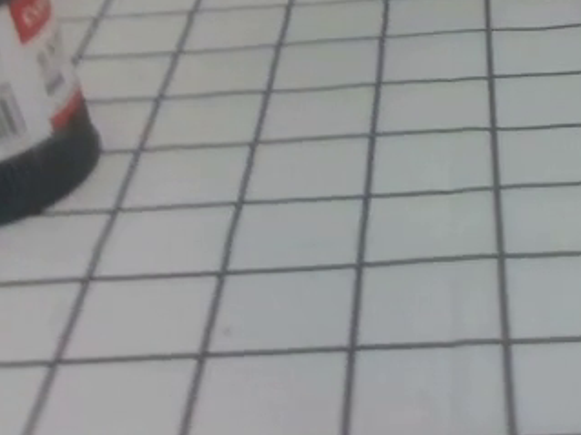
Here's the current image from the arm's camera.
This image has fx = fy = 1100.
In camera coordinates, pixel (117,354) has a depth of 36.1 centimeters.
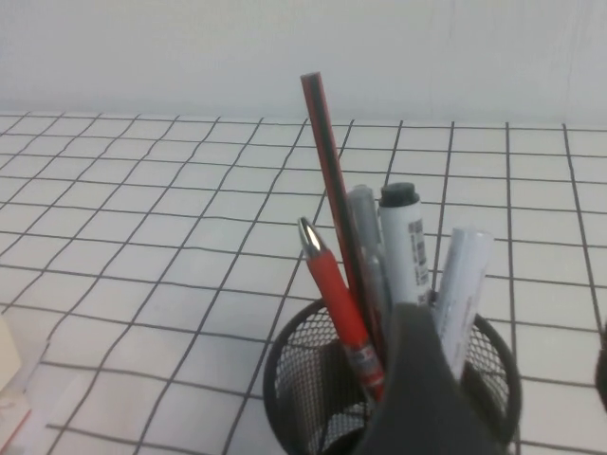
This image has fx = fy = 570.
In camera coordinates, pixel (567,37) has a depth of 48.9 centimeters.
